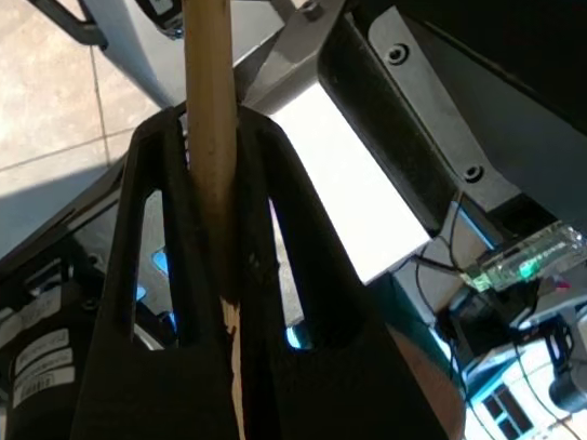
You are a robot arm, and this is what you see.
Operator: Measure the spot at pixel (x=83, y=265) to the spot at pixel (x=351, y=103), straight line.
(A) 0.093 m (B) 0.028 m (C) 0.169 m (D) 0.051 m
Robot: (C)
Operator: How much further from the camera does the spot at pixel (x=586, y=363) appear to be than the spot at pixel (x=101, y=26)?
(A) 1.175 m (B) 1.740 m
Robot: (B)
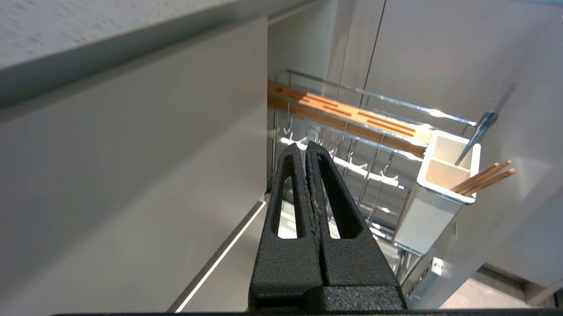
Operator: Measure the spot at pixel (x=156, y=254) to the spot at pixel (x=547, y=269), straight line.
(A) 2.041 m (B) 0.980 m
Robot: (B)
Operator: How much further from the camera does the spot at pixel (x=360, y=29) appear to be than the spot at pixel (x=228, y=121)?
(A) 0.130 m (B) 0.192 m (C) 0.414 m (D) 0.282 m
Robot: (D)
